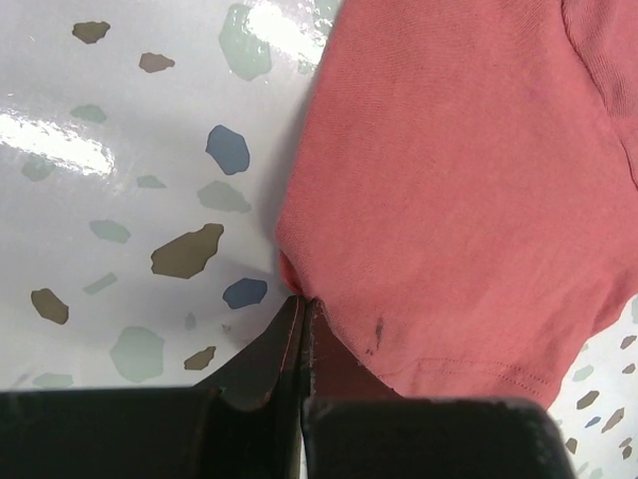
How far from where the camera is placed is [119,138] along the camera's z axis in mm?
119

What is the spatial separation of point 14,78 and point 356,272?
118mm

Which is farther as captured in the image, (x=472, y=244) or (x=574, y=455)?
(x=574, y=455)

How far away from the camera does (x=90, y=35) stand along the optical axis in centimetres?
10.8

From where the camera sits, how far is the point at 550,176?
16.5 centimetres

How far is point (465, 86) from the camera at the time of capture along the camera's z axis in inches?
5.55

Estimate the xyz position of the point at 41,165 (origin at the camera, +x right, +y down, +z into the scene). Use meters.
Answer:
(-0.078, -0.021, 0.116)

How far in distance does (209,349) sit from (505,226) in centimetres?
12.7

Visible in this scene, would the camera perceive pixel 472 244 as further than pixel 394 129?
Yes

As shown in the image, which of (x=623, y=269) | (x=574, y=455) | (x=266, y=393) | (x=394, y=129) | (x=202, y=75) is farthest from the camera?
(x=574, y=455)

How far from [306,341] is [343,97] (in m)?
0.08

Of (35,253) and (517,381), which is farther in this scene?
(517,381)

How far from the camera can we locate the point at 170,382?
0.16 meters

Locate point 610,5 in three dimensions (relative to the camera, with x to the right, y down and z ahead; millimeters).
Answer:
(105, -84, 145)

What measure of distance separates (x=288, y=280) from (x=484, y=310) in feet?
0.30

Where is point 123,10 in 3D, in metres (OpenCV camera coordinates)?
(-0.051, -0.060, 0.108)

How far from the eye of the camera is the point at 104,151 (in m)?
0.12

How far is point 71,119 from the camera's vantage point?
114mm

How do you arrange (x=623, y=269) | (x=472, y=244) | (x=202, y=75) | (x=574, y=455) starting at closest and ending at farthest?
1. (x=202, y=75)
2. (x=472, y=244)
3. (x=623, y=269)
4. (x=574, y=455)

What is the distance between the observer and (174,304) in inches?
5.66

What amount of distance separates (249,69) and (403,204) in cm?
7.0

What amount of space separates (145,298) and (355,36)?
108 mm

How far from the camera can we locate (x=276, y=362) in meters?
0.09
